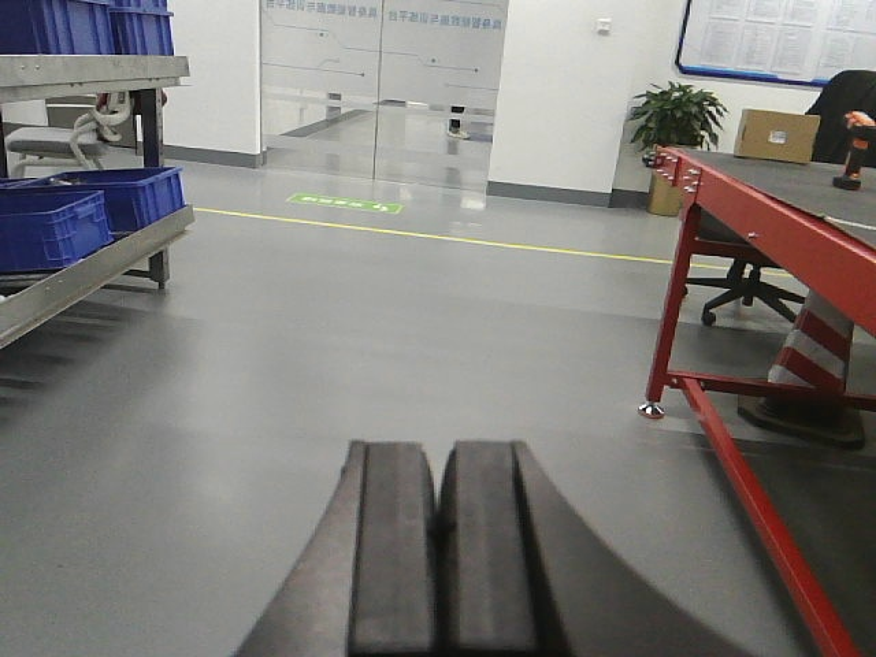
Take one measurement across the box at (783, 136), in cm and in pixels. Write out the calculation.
True span ≈ 23.3 cm
Edges: (739, 131), (813, 140)
Span in the image = √((813 − 739)² + (140 − 131)²) = 75 px
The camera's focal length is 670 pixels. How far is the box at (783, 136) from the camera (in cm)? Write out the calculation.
Distance = focal length × true span / span in the image = 670 × 23.3 / 75 = 208.1 cm
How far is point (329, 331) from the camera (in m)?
2.531
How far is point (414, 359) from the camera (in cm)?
237.2
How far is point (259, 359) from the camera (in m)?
2.261
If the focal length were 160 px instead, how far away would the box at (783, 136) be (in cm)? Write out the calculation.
Distance = focal length × true span / span in the image = 160 × 23.3 / 75 = 49.7 cm
